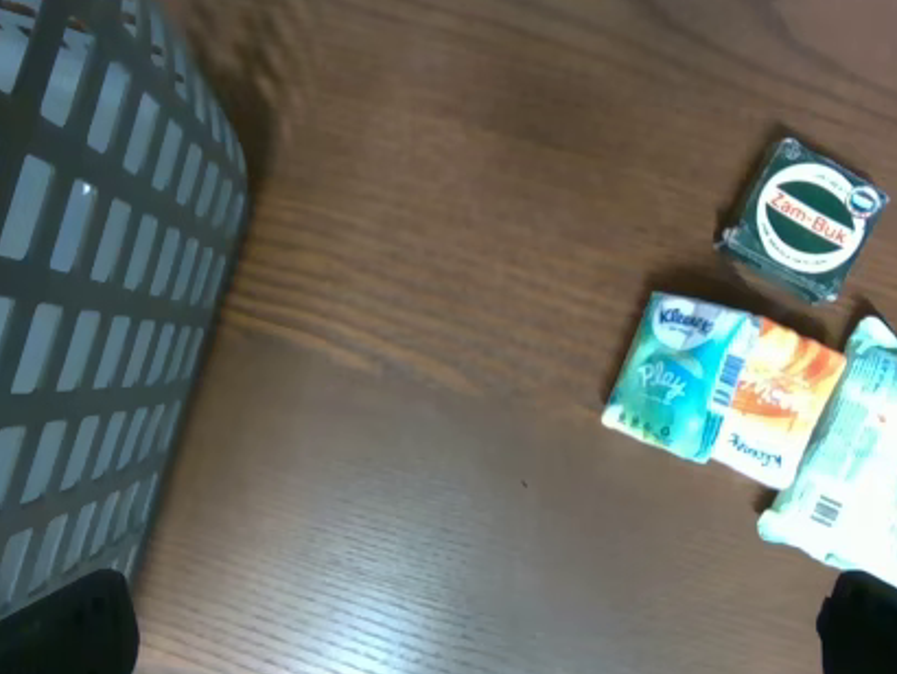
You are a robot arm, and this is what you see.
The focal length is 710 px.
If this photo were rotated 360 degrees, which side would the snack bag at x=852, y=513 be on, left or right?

Right.

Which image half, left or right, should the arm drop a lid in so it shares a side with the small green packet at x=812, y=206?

Right.

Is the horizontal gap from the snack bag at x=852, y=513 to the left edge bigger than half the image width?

Yes.

